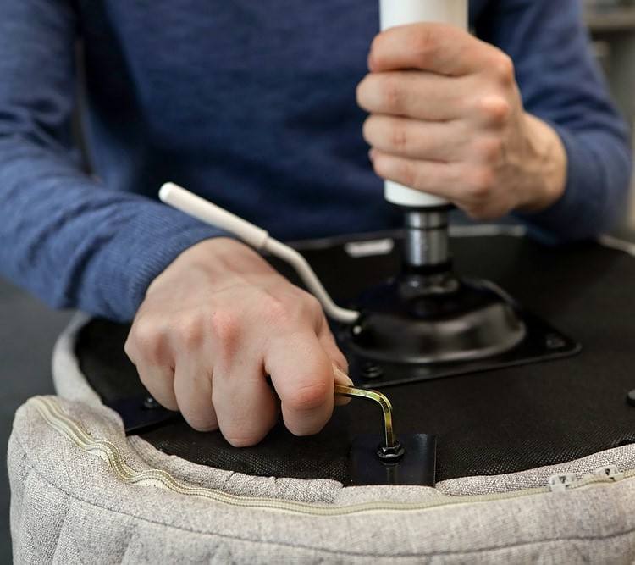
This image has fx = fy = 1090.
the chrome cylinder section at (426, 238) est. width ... 28 mm
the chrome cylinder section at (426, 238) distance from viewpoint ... 698 mm
